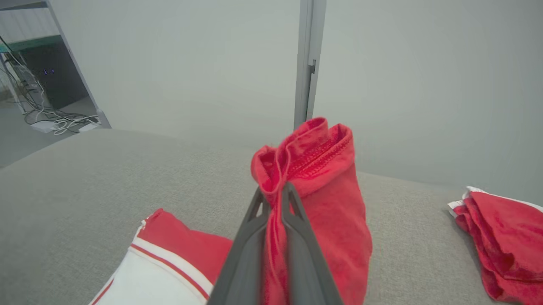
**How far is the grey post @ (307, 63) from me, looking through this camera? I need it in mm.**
578 mm

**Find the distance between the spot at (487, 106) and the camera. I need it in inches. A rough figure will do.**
18 in

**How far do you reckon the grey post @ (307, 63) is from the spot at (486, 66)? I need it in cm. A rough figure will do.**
40 cm

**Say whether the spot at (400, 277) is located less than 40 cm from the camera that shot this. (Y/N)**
Y

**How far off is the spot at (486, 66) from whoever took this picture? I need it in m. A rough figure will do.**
0.42 m

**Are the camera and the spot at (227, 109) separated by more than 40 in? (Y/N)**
N

